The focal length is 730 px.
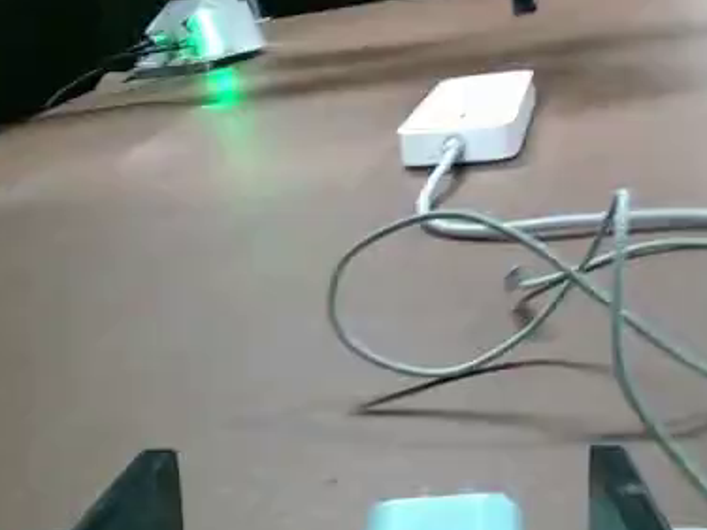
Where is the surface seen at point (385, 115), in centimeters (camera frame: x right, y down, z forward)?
(3.2, -14.7, 70.8)

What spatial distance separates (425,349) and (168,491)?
18.1 cm

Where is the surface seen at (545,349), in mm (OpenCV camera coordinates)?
(79, 34, 295)

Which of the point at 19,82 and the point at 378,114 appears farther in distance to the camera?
the point at 19,82

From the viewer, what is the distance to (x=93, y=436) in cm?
31.1

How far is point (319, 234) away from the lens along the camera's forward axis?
457 millimetres

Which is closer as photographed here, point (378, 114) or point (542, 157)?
point (542, 157)

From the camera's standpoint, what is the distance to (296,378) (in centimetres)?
31.7

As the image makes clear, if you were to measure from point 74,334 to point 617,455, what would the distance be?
33.0 cm

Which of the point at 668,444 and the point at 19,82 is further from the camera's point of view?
the point at 19,82

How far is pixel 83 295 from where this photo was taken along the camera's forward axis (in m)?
0.45

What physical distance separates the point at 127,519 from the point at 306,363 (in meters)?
0.20

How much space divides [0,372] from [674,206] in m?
0.36

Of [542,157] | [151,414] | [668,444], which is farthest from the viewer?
[542,157]

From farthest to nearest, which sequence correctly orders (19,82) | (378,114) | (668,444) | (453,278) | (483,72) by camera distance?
1. (19,82)
2. (483,72)
3. (378,114)
4. (453,278)
5. (668,444)

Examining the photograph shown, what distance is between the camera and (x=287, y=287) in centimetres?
39.9

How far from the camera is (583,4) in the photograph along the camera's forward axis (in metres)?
1.16

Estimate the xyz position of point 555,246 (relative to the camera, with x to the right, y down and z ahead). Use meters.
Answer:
(0.106, -0.010, 0.375)

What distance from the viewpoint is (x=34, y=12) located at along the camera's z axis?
1107 mm

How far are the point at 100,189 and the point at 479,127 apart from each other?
0.34 m

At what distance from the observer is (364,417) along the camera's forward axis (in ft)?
0.93

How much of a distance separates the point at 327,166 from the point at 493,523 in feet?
1.40

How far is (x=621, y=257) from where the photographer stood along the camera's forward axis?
26.2 centimetres
